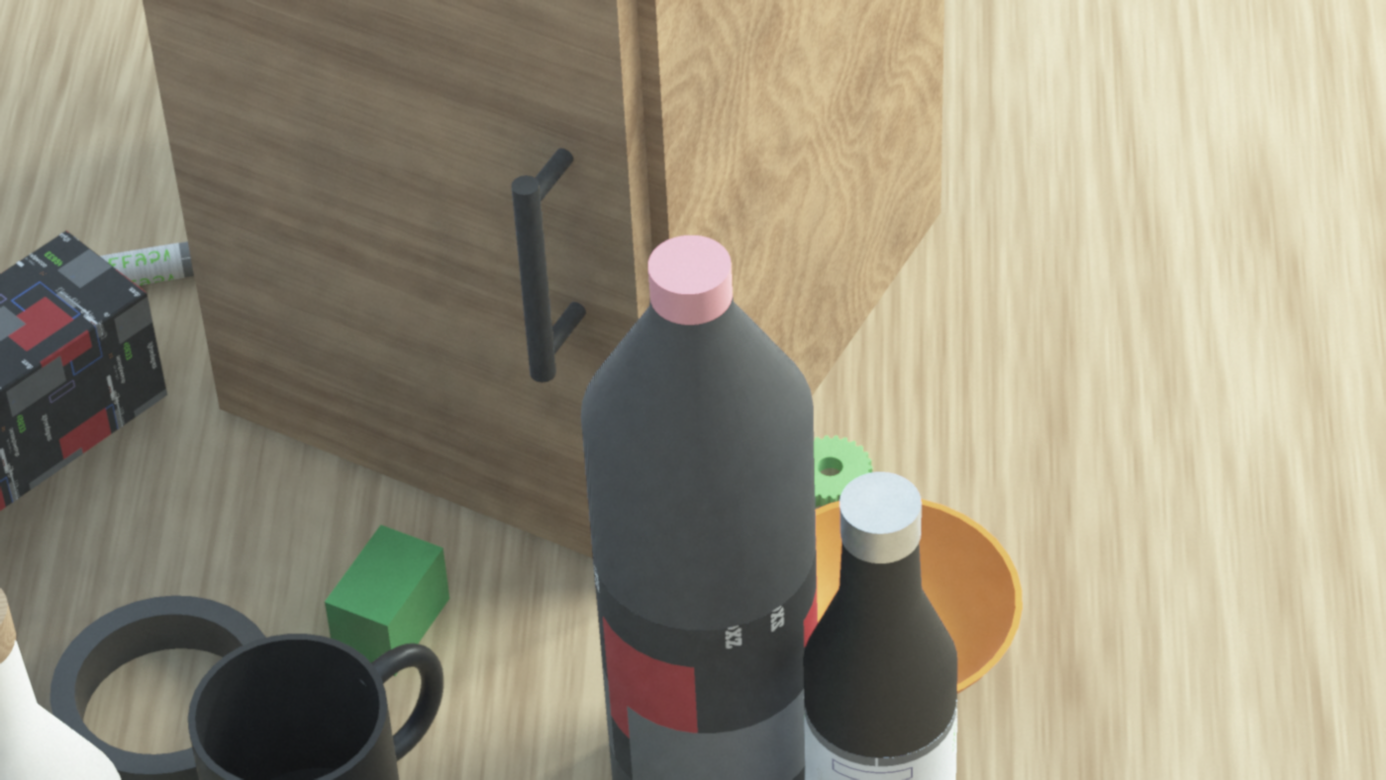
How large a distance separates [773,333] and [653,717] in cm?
23.4

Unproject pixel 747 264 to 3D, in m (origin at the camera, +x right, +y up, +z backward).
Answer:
(0.023, 0.053, -1.622)

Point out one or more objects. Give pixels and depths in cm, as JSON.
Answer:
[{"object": "mug", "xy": [307, 711], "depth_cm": 158.5}]

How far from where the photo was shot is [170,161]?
1876mm

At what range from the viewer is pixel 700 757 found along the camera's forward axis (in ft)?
4.994

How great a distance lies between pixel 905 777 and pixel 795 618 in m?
0.075

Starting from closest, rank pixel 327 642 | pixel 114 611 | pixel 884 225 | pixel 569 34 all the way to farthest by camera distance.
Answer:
pixel 569 34, pixel 327 642, pixel 114 611, pixel 884 225

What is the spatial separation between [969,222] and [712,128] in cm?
32.1

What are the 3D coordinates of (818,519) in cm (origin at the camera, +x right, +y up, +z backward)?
(5.5, -5.7, -166.4)

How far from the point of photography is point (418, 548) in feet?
5.427

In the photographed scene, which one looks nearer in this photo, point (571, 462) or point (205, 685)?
point (205, 685)

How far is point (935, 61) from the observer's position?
175.0 centimetres

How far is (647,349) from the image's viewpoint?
1.395 m

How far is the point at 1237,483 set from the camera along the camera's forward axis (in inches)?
67.27

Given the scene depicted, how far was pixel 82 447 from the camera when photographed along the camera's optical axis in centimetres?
174.2

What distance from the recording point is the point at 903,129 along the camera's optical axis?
1.742m

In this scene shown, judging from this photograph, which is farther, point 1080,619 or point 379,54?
point 1080,619

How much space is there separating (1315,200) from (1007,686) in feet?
1.100
